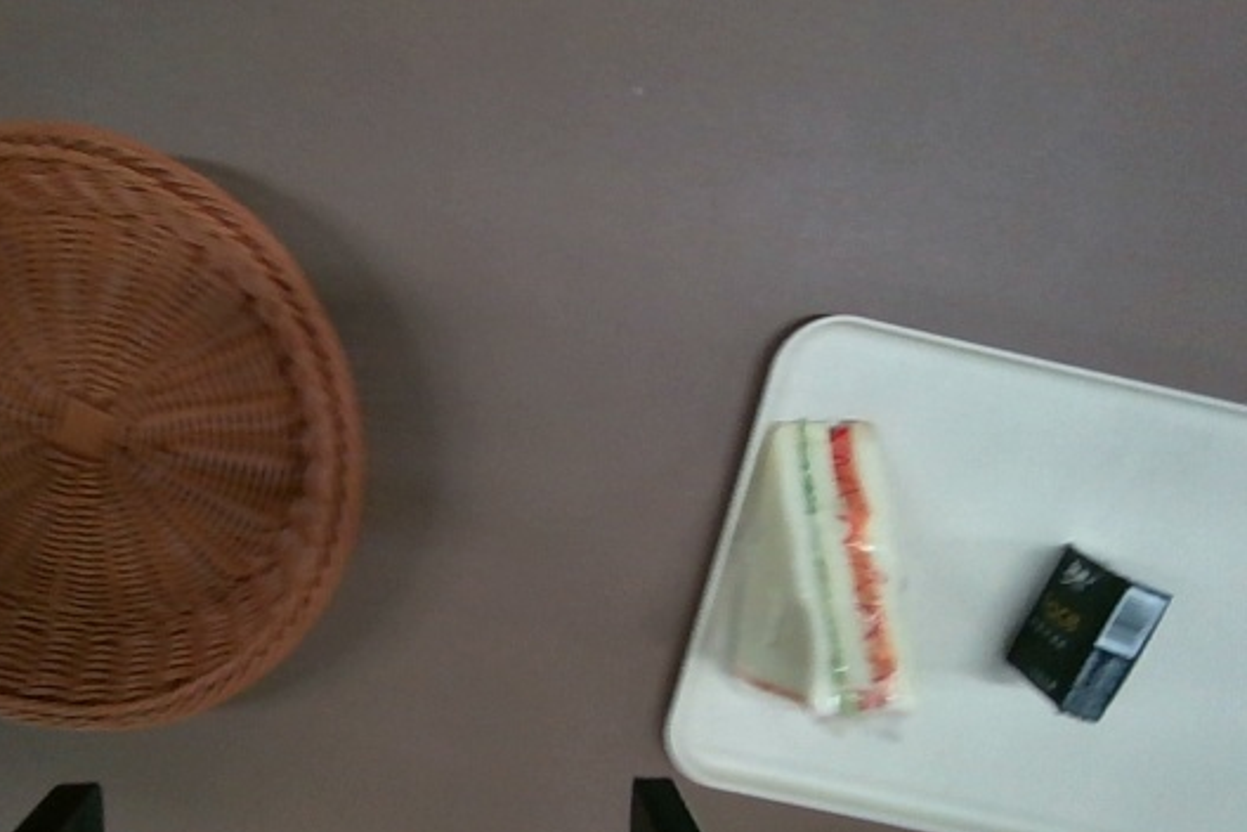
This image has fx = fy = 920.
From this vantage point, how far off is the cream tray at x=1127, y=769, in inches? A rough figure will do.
20 in
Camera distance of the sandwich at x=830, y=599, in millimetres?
419 mm
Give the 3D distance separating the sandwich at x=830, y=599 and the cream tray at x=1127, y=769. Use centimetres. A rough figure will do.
23 cm
